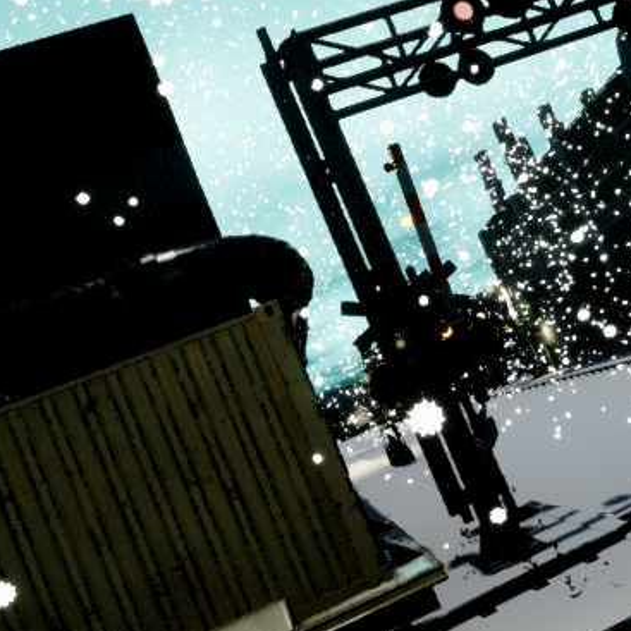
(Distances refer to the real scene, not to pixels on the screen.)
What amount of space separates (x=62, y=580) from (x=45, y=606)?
0.22m

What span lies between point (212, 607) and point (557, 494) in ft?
29.5

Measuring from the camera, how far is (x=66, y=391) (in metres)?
4.83

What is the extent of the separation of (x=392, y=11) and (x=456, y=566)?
8993 mm

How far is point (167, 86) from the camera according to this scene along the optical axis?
4378mm

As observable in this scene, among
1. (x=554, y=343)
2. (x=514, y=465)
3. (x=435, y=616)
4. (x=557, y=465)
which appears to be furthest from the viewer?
(x=554, y=343)

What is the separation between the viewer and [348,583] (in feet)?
14.7

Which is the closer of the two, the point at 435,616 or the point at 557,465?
the point at 435,616

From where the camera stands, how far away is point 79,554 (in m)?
4.51

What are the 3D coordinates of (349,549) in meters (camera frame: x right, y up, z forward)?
(0.30, -2.06, 4.56)

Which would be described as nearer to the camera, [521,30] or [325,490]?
[325,490]

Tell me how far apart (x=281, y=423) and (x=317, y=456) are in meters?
0.54

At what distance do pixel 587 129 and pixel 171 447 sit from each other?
3723 cm

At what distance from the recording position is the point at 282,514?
4591 millimetres

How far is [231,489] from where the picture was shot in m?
4.64

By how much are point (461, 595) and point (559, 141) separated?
121 ft

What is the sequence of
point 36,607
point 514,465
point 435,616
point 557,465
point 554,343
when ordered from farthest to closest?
point 554,343, point 514,465, point 557,465, point 435,616, point 36,607

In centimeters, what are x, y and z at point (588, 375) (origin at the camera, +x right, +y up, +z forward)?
(1773, -400, 3393)

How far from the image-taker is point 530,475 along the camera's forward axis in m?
13.7

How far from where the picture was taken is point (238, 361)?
493cm

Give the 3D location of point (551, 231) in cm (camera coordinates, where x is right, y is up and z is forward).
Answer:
(1807, 617, 4186)

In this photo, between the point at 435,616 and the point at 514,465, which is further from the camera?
the point at 514,465

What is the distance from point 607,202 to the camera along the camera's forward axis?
34727 mm
